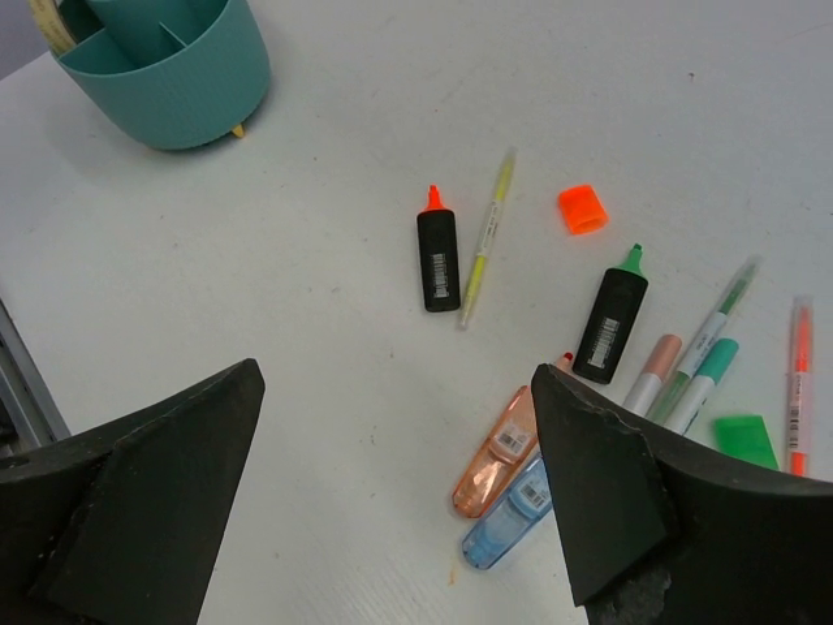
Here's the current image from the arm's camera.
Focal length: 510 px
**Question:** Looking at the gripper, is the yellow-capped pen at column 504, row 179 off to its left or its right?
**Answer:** right

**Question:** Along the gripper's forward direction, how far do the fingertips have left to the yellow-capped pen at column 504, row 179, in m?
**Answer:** 0.242

